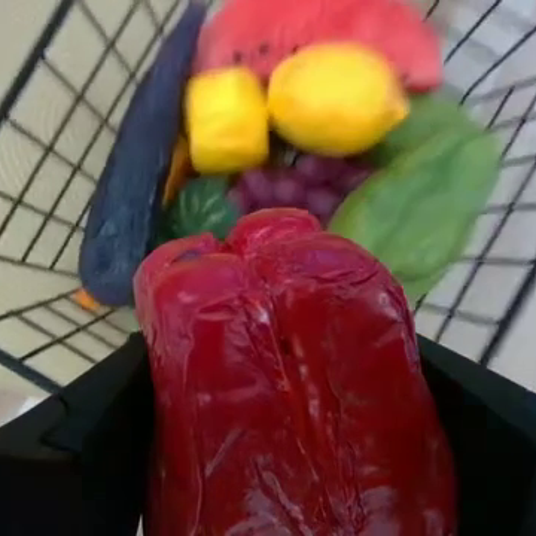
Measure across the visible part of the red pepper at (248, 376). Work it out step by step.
Real size ~ 4.4 cm
Opposite edges: (154, 381), (420, 369)
Apparent size = sqrt((420 - 154)**2 + (381 - 369)**2) = 266 px
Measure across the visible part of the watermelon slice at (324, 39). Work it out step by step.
Real size ~ 13.0 cm
Opposite edges: (202, 31), (438, 48)
Apparent size = sqrt((438 - 202)**2 + (48 - 31)**2) = 237 px
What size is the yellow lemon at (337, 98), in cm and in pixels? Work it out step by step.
Real size ~ 6.5 cm
Opposite edges: (275, 129), (394, 70)
Apparent size = sqrt((394 - 275)**2 + (129 - 70)**2) = 133 px
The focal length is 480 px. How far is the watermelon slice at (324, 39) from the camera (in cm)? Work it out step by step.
Distance from the camera = focal length * real size / apparent size = 480 * 13.0 / 237 = 26.3 cm
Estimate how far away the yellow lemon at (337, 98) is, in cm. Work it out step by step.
Distance from the camera = focal length * real size / apparent size = 480 * 6.5 / 133 = 23.5 cm
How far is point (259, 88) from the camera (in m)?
0.257
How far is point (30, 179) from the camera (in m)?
0.297
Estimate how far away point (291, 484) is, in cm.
6.8
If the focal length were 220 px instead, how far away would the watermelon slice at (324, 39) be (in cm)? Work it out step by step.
Distance from the camera = focal length * real size / apparent size = 220 * 13.0 / 237 = 12.1 cm
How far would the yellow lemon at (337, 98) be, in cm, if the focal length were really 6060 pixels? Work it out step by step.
Distance from the camera = focal length * real size / apparent size = 6060 * 6.5 / 133 = 296.2 cm
